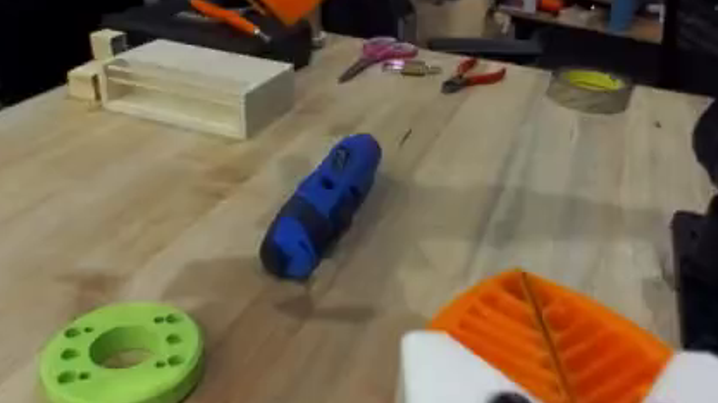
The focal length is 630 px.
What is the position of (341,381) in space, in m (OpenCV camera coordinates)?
(-0.010, 0.109, 0.375)

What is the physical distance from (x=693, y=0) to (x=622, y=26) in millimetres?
904

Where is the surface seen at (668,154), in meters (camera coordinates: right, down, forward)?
(0.349, -0.053, 0.703)

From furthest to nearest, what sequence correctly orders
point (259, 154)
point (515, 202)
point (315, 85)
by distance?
point (315, 85) > point (259, 154) > point (515, 202)

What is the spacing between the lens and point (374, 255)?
49.6cm

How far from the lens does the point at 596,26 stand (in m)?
2.22

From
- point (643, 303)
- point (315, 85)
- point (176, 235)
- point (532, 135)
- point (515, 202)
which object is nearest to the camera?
point (643, 303)

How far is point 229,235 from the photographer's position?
0.51 meters

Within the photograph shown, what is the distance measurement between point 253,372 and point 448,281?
168 mm

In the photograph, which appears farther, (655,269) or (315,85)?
(315,85)

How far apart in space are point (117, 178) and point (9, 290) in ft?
0.56

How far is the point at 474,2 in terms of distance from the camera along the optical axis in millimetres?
1757

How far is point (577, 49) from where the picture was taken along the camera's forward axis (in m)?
2.28

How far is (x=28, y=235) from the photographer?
1.625 feet

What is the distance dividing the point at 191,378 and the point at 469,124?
1.599 ft

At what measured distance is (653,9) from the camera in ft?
7.37

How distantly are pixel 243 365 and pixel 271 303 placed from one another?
62mm

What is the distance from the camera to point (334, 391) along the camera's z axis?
368mm

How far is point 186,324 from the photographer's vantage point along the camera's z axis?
38.3 cm

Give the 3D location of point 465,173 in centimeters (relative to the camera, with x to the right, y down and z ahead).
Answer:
(10.8, -2.8, 63.1)

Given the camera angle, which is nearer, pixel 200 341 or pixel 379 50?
pixel 200 341

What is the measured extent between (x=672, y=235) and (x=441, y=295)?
0.23 metres
